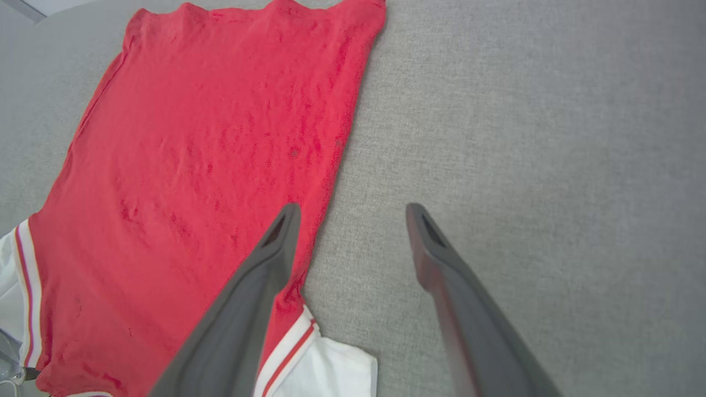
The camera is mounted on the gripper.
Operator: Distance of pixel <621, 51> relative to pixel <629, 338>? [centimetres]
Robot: 20.8 cm
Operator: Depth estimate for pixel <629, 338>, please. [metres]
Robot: 0.150 m
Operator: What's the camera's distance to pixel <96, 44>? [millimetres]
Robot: 356 mm
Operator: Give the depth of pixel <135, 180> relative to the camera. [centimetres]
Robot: 26.2 cm
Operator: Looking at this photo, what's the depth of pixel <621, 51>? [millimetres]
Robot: 195 mm
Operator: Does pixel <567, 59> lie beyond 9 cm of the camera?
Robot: yes
